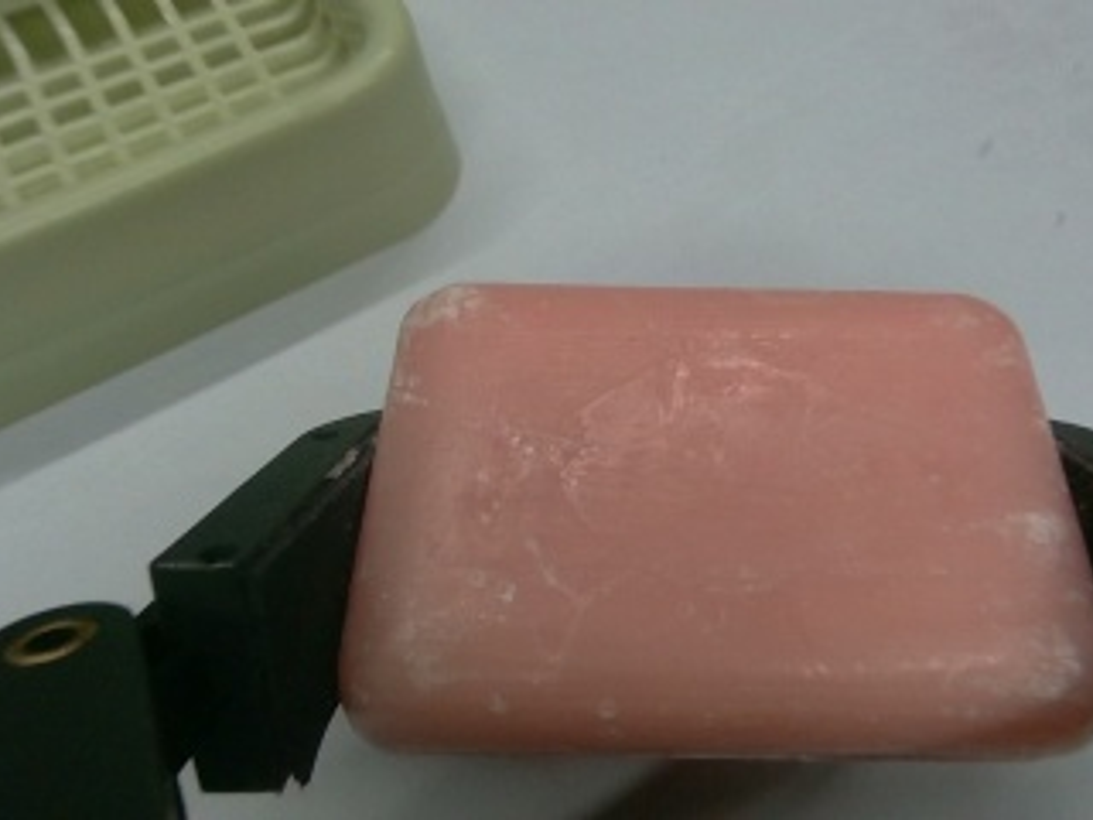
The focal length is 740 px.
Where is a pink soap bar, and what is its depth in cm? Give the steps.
Location: (722, 551)
Endpoints: (365, 516), (1076, 527)
Apparent span = sqrt((1076 - 365)**2 + (527 - 516)**2) = 711 px
Actual span ~ 7.1 cm
Distance from the camera = focal length * actual span / apparent span = 740 * 7.1 / 711 = 7.4 cm
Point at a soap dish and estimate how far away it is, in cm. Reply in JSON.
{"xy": [172, 152], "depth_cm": 11.3}
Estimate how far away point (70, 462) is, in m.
0.125
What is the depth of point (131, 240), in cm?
11.6
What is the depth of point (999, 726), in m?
0.065
